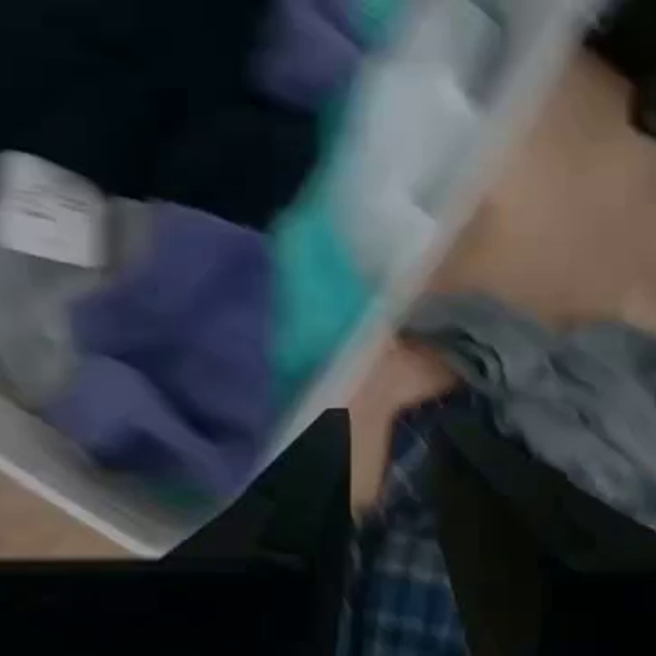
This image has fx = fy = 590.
Q1. Left of the end effector or right of it, where's the cloth at column 618, row 407? Tell me briefly.
A1. I'd say right.

Q2. Along the line the hand is pointing, how far ahead of the fingertips does the cloth at column 618, row 407 lie, in metres? Tell me briefly.
A2. The cloth at column 618, row 407 is 0.256 metres ahead.

Q3. From what the wrist cam shows, up or down to be dead-on the small purple garment at column 307, row 57? Tell me briefly.
A3. Go up to aim at the small purple garment at column 307, row 57.

Q4. Looking at the image, is the small purple garment at column 307, row 57 situated on the gripper's left or right? Tell me briefly.
A4. Going by the photo, left.

Q5. How far must you still advance to be level with the plaid, in metres? Tell me briefly.
A5. Roughly 0.161 metres ahead of the tips.

Q6. Please state the horizontal and vertical adjustment that aligns the gripper's axis with the plaid. (in metres) Tell me briefly.
A6. Jog 0.024 metres to the right and 0.209 metres down.

